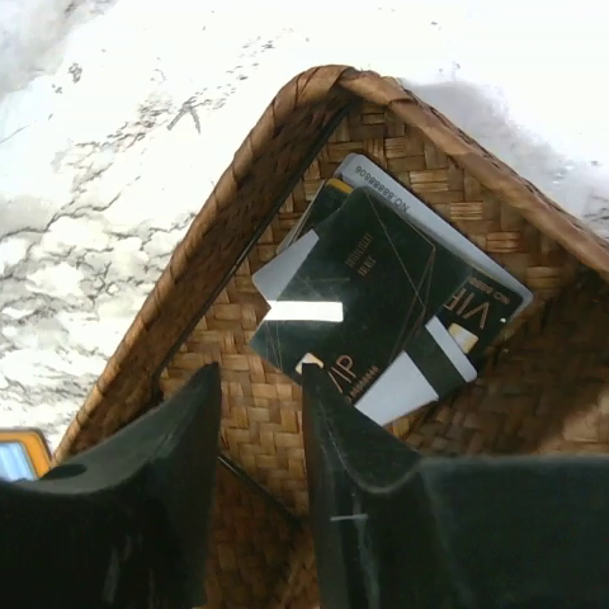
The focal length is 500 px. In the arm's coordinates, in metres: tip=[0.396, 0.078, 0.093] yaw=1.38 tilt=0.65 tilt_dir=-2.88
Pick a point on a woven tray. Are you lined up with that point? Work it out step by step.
Woven tray: at (585, 374)
Going straight down, the gripper lands at: (319, 308)
Error right in the image ≈ 0.090 m
Error up in the image ≈ 0.003 m
Image right, in the arm's axes = (cos(yaw), sin(yaw)) = (cos(1.38), sin(1.38)) = (0.190, 0.982)
Image up, in the arm's axes = (-sin(yaw), cos(yaw)) = (-0.982, 0.190)
Move = error right · image right + error up · image up = 0.090 · (0.190, 0.982) + 0.003 · (-0.982, 0.190) = (0.014, 0.089) m
Goal = tip + move = (0.396, 0.078) + (0.014, 0.089) = (0.410, 0.167) m
Distance to move = √(0.014² + 0.089²) = 0.090 m
Lined up (within 0.02 m)? 0.090 ≥ 0.02, so no
